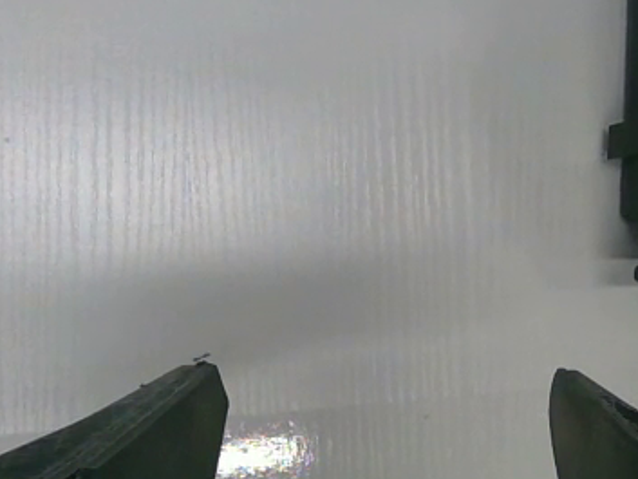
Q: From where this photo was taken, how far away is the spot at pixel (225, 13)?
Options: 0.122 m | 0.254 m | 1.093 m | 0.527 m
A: 0.254 m
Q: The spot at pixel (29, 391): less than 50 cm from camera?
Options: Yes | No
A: Yes
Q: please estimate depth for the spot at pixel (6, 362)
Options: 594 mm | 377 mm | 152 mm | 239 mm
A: 239 mm
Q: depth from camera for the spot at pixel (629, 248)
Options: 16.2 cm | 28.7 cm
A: 28.7 cm
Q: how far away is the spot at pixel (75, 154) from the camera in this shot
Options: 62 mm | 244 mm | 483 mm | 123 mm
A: 244 mm
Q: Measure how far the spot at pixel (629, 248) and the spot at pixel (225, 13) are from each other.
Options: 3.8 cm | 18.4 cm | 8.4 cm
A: 18.4 cm
